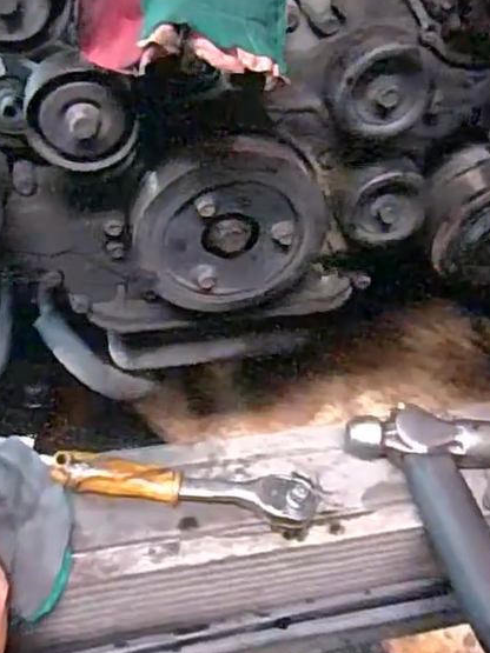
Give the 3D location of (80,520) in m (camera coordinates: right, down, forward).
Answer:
(-0.110, 0.128, 0.482)

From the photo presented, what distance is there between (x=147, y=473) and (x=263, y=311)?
0.21 m

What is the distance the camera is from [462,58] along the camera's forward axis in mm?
522

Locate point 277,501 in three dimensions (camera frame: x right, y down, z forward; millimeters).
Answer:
(22, 117, 487)

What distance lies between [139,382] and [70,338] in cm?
8.2

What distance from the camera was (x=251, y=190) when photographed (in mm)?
525

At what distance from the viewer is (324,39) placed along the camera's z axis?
48.6 cm

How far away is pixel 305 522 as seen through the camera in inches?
19.36

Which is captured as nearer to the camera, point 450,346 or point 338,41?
point 338,41

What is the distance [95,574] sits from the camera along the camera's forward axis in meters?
0.46

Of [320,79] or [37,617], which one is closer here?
[37,617]

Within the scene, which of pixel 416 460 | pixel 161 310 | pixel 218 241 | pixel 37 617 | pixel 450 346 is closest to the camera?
pixel 37 617

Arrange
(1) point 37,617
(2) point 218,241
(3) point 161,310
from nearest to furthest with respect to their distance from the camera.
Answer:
1. (1) point 37,617
2. (2) point 218,241
3. (3) point 161,310

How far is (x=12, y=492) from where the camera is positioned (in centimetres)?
48.1

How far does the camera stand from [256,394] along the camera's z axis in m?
1.03

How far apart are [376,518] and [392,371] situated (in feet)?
2.18

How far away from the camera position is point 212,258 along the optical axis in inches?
22.14

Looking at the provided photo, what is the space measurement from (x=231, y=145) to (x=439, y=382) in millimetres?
723

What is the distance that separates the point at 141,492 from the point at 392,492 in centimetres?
17.9

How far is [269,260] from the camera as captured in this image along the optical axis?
22.50 inches

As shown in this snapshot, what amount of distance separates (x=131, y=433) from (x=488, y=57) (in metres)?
0.66

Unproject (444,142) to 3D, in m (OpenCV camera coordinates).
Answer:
(0.166, -0.153, 0.572)
